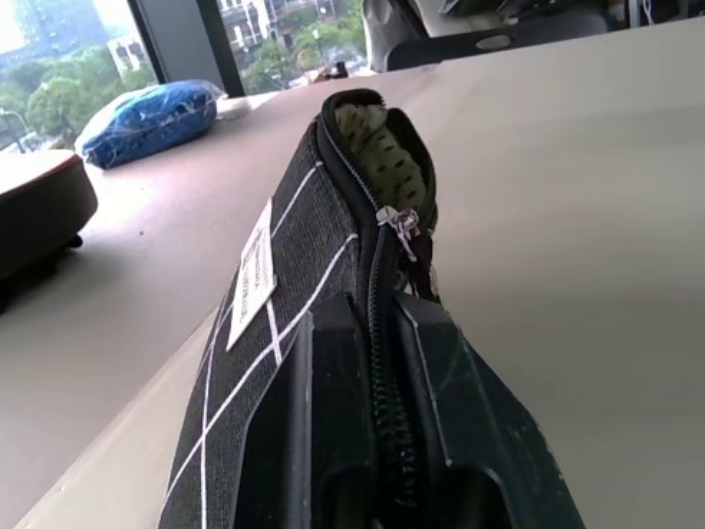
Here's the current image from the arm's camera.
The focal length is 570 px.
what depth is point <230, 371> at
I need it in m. 0.16 meters or so.
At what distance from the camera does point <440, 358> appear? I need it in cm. Maybe 7 centimeters.
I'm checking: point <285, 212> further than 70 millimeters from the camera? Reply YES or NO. YES
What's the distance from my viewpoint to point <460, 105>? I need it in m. Estimated at 0.52 meters.
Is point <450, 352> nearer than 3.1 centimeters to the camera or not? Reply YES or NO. NO
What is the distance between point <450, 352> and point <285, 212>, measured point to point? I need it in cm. About 10 centimeters.
